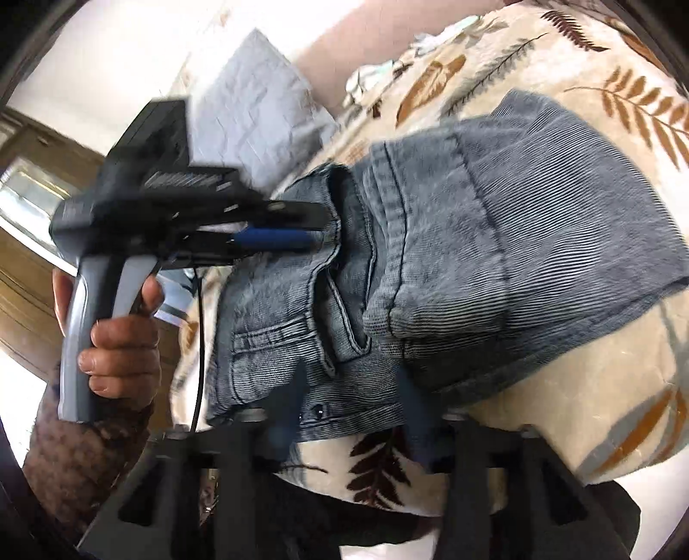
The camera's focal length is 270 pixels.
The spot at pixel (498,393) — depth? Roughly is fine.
11 cm
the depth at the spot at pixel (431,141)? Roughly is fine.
16 cm
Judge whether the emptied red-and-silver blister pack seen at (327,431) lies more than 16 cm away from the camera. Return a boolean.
no emptied red-and-silver blister pack in this image
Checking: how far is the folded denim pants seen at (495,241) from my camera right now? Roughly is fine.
11 cm
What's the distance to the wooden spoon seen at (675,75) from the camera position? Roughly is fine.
not found
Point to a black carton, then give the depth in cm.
not visible
